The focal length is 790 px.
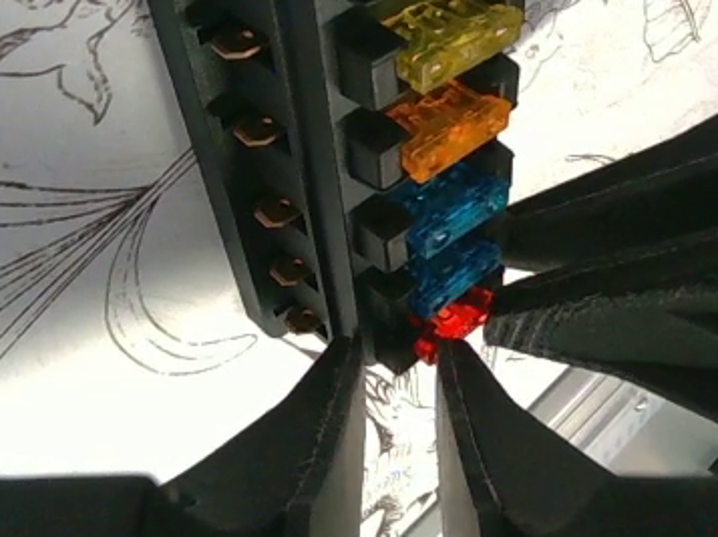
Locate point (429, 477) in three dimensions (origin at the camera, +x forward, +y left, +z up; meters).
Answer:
(0.287, -0.026, -0.076)

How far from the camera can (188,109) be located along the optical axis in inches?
4.66

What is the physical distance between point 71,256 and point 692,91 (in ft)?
0.690

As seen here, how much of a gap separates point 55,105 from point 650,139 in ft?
0.653

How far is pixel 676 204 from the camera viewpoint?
5.40 inches

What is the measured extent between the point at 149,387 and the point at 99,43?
7.2 cm

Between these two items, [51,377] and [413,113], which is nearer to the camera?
[413,113]

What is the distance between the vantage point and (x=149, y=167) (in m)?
0.126

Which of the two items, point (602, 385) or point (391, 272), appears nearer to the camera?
point (391, 272)

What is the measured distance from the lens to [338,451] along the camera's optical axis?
0.301 feet

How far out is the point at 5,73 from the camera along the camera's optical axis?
0.102 m

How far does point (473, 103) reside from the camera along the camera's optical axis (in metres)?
0.115

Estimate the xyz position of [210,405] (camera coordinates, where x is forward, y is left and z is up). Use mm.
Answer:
(172, 32, -29)

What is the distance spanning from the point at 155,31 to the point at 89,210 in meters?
0.029

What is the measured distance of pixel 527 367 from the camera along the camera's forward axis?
0.293 meters

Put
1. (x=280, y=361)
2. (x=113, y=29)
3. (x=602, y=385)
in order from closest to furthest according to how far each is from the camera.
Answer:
(x=113, y=29) → (x=280, y=361) → (x=602, y=385)

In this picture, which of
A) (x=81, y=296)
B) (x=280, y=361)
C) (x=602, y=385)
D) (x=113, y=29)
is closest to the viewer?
(x=113, y=29)

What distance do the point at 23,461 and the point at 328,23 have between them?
97mm

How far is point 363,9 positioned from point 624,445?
0.408 meters

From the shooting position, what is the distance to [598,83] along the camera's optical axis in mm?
208

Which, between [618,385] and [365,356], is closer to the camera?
[365,356]

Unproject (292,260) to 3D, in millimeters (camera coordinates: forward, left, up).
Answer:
(137, 11, 1)

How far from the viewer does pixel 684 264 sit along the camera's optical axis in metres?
0.123
